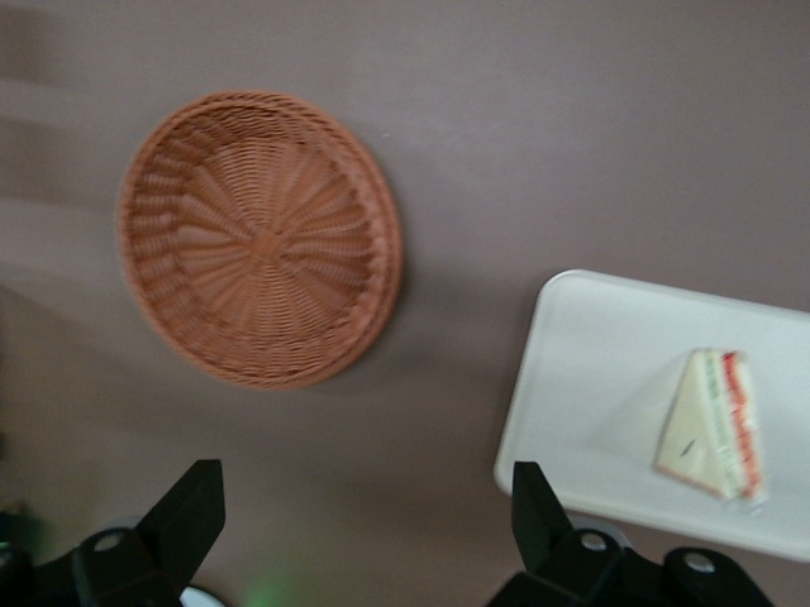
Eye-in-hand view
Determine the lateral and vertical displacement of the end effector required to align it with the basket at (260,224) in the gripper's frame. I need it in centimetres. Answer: left: 14.2, up: 8.2
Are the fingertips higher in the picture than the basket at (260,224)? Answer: no
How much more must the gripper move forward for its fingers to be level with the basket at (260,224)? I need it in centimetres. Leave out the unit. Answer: 37.1
